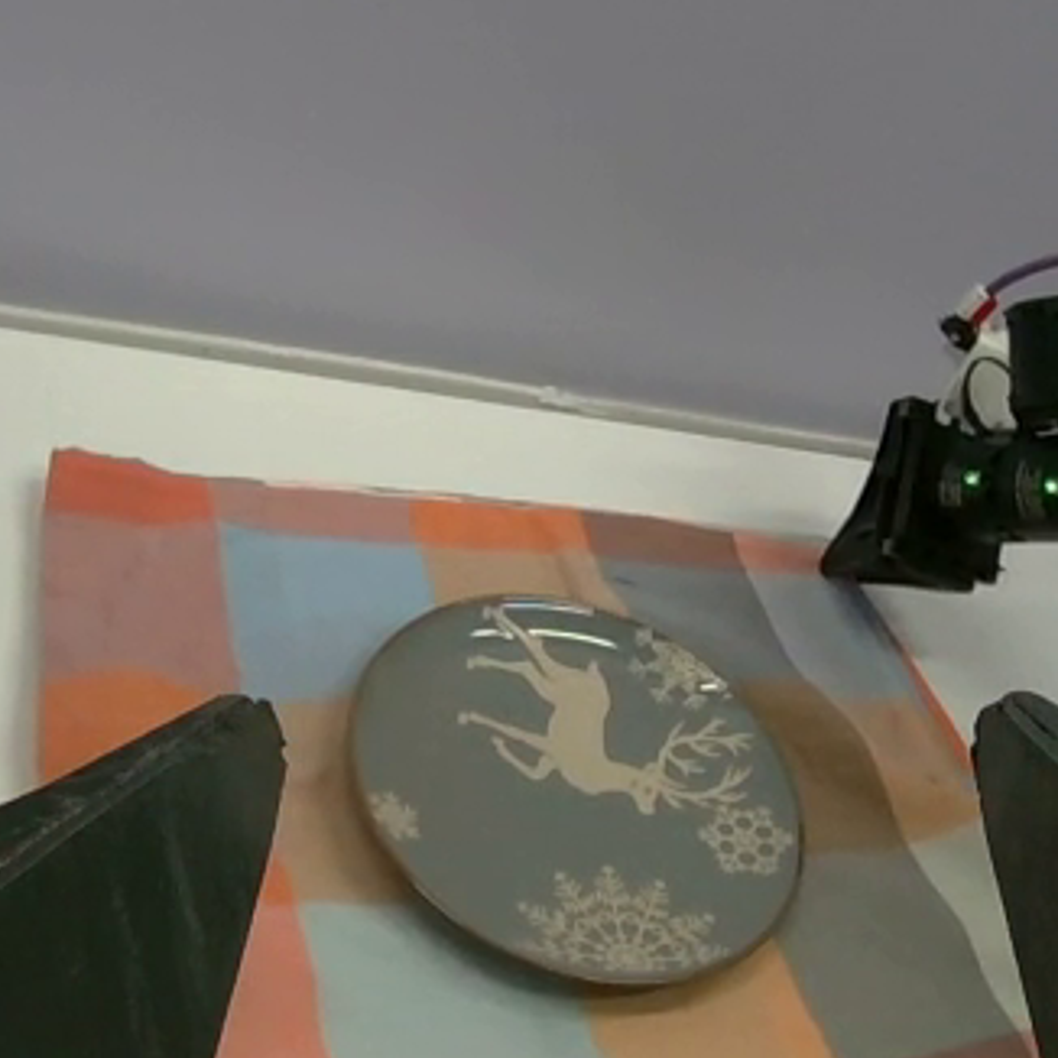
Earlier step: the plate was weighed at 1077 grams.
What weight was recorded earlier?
The recorded weight was 1077 grams.
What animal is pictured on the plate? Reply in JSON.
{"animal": "deer"}
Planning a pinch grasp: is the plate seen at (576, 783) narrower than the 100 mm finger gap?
no
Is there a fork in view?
No, there is no fork in view.
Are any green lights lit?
Yes, on the right.
